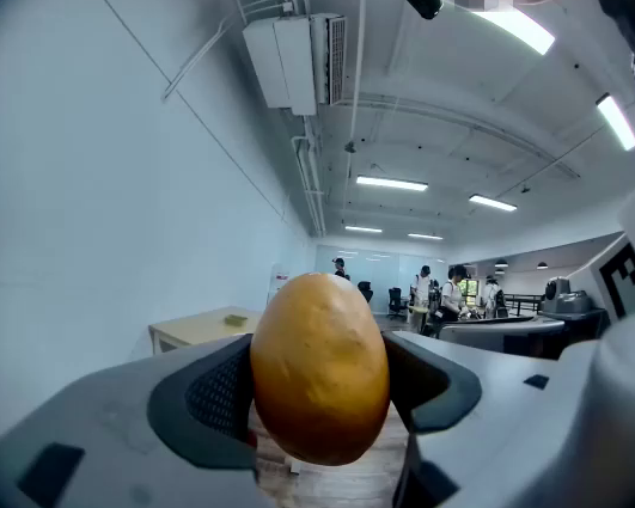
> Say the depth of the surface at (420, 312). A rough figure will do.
120 inches
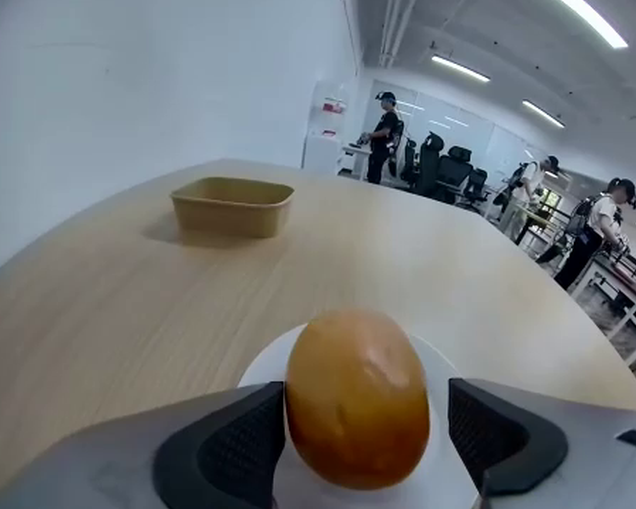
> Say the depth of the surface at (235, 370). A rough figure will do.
5 inches
